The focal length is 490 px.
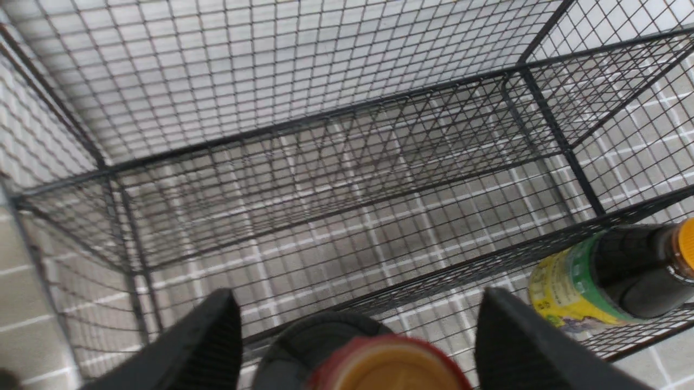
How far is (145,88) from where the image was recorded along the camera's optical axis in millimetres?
301

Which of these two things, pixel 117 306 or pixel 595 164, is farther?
pixel 595 164

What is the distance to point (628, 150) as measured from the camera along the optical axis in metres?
0.488

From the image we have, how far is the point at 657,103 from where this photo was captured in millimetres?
517

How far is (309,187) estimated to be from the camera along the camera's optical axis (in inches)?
15.91

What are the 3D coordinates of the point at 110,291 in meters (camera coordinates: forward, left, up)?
(0.364, 0.176, -0.067)

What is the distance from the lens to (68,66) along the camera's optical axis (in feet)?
0.850

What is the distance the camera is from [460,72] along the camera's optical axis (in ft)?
1.435

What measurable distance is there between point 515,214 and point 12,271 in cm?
40.2

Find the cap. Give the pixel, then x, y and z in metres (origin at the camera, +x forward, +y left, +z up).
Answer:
(387, 365), at (0.087, -0.007, -0.029)

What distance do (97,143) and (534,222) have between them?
13.97 inches

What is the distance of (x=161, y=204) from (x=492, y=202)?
10.96 inches

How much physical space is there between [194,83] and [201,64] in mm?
20

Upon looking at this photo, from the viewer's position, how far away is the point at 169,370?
0.079 metres

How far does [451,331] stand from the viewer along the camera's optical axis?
0.389 m

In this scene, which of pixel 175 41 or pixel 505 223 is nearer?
pixel 175 41

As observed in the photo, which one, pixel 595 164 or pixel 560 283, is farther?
pixel 595 164

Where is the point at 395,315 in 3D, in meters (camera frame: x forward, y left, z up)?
(0.386, -0.037, -0.090)
